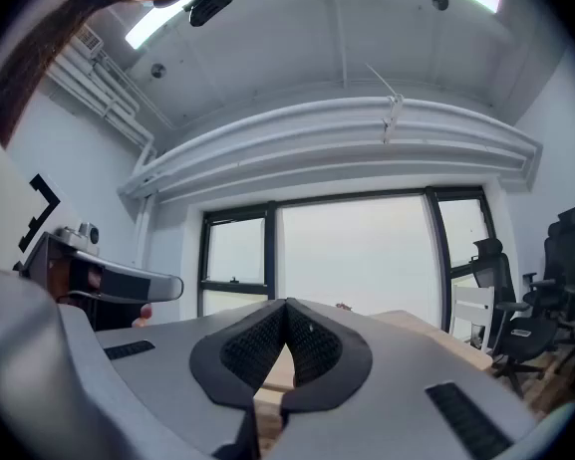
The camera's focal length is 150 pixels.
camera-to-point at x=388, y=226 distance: 129 cm
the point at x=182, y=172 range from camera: 127 cm
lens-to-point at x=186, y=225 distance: 150 cm
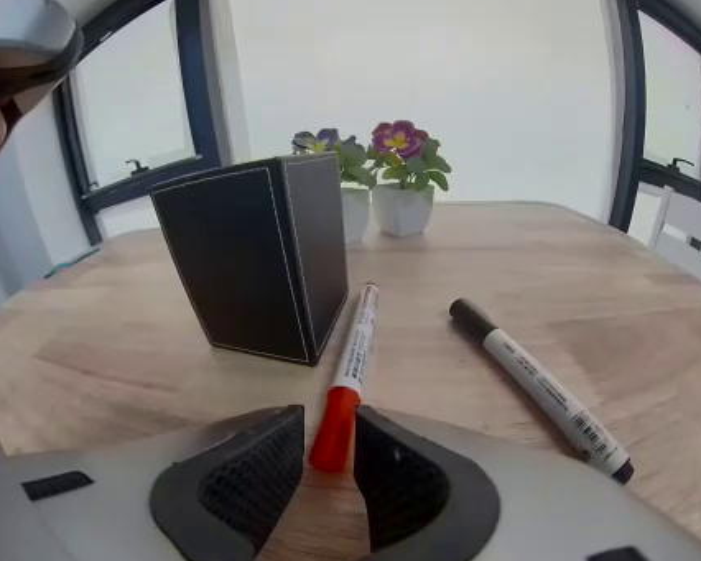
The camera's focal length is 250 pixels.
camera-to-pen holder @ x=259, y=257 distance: 11 cm
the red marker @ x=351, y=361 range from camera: 13 cm
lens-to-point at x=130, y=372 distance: 14 cm
